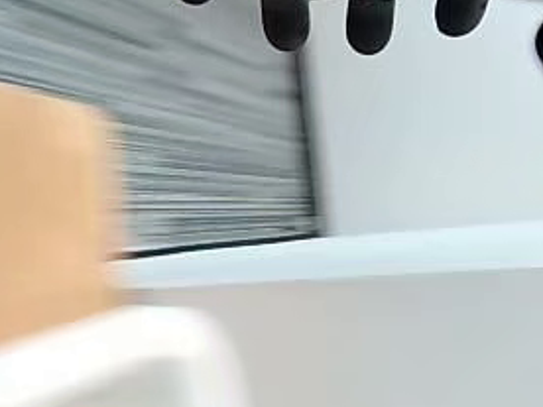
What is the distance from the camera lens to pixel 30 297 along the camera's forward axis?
29.7cm

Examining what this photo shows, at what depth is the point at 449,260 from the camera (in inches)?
12.35

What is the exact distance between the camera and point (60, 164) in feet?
1.036

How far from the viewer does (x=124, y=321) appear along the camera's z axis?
0.740 feet

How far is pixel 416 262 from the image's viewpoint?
32.0 centimetres
